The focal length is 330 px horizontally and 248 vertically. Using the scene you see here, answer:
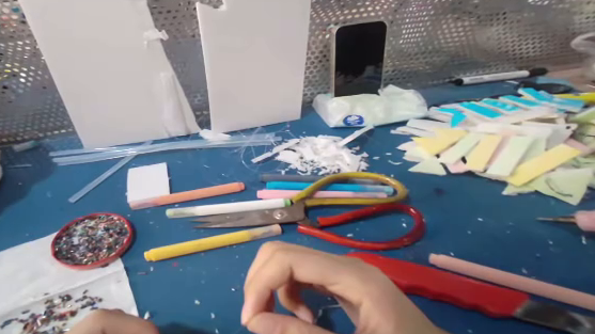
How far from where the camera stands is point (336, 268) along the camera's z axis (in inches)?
7.49

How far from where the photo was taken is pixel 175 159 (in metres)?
0.39

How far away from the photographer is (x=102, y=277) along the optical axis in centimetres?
25.7

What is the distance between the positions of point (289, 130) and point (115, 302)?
0.33m

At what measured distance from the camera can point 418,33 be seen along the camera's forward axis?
0.57 m

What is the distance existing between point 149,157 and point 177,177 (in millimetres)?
64

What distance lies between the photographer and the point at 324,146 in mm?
421

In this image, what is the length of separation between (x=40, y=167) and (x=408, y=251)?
1.409 ft

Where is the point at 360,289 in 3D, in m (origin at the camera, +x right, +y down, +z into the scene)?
(0.027, 0.079, 0.188)

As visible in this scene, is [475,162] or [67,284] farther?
[475,162]

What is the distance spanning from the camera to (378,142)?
0.46m

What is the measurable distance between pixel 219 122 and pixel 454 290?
0.33 metres

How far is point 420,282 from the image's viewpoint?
28.1cm

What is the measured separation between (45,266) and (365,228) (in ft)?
0.94

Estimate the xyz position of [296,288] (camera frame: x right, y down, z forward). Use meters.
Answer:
(-0.004, 0.101, 0.229)

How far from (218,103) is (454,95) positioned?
0.36 m

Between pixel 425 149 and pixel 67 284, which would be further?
pixel 425 149

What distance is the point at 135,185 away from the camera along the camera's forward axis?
0.35 metres

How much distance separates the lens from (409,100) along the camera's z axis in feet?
1.62

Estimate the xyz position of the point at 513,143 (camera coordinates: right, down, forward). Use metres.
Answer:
(0.201, -0.034, 0.394)
